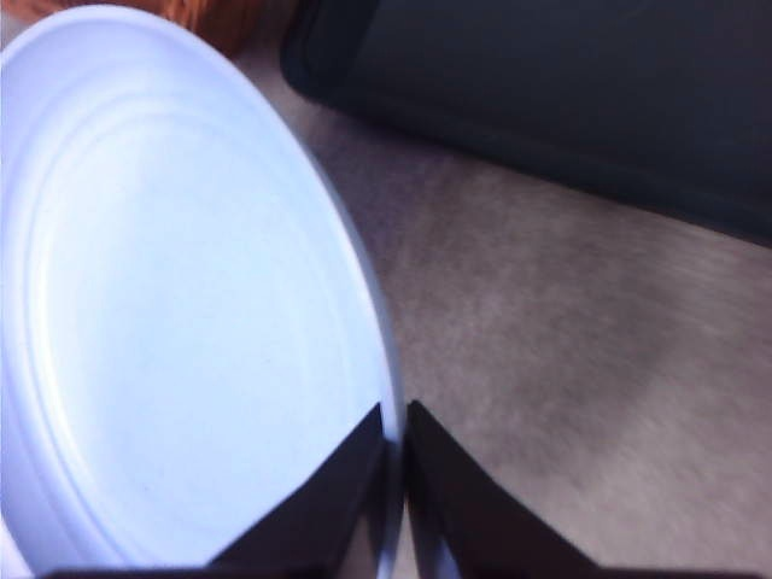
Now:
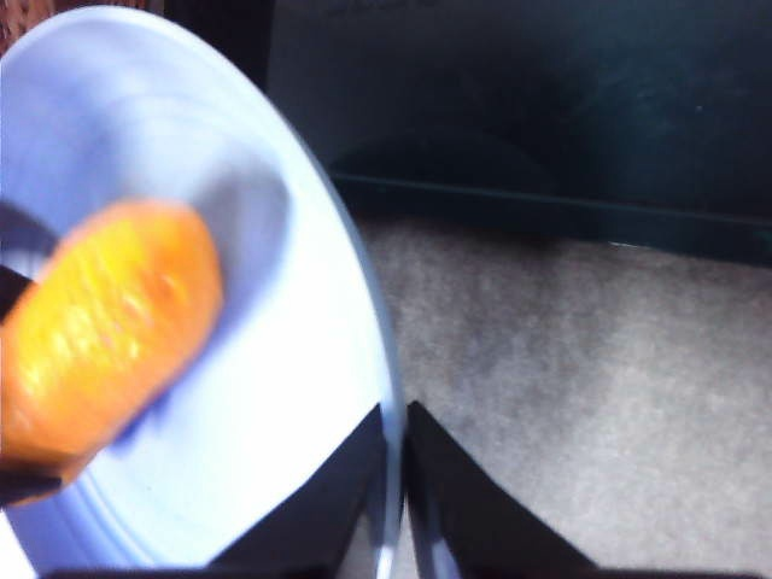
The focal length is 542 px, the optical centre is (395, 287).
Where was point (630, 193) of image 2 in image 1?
[685, 180]
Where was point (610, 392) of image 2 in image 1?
[635, 317]
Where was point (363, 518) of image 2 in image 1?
on the gripper
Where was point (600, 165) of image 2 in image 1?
[668, 158]
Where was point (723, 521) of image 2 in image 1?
[697, 414]
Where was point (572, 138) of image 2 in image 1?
[653, 135]
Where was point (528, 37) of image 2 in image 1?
[637, 61]
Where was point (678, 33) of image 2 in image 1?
[740, 86]
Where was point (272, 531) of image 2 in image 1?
on the gripper
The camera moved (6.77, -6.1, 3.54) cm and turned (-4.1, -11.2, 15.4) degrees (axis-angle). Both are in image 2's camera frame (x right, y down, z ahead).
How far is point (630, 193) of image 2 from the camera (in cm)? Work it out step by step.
Same point in image 1: (685, 180)
Lens distortion: small
Corrected for the turn = (685, 180) rotated by (4.1, 11.2, -15.4) degrees = (794, 21)
Shift in y = 21 − 193 = -172 px
Pixels from centre = 21 − 287 = -266 px
Depth = (focal length × move down − pixels from centre × move ahead) ÷ shift = (542 × (-6.1) − (-266) × 3.54) ÷ (-172) = (-3306.2 − (-941.64)) ÷ (-172) = -2364.56 ÷ (-172) = 13.7 cm
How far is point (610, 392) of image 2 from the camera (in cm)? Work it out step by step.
Same point in image 1: (635, 317)
Lens distortion: small
Corrected for the turn = (635, 317) rotated by (4.1, 11.2, -15.4) degrees = (769, 192)
Shift in y = 192 − 392 = -200 px
Pixels from centre = 192 − 287 = -95 px
Depth = (focal length × move down − pixels from centre × move ahead) ÷ shift = (542 × (-6.1) − (-95) × 3.54) ÷ (-200) = (-3306.2 − (-336.3)) ÷ (-200) = -2969.9 ÷ (-200) = 14.8 cm
